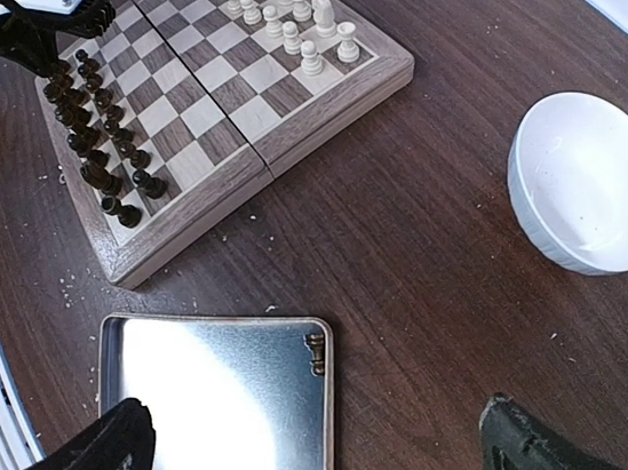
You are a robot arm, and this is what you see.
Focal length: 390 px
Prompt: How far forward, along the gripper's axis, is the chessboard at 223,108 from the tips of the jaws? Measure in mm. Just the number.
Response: 230

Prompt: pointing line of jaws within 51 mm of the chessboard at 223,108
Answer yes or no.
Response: No.

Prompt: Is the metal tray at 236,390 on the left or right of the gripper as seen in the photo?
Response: left

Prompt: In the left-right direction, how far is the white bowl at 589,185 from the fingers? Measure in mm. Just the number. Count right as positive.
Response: 197

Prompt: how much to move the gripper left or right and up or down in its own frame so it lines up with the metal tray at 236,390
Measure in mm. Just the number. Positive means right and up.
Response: -50, -114

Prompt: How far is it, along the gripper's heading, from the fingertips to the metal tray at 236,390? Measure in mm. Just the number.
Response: 109

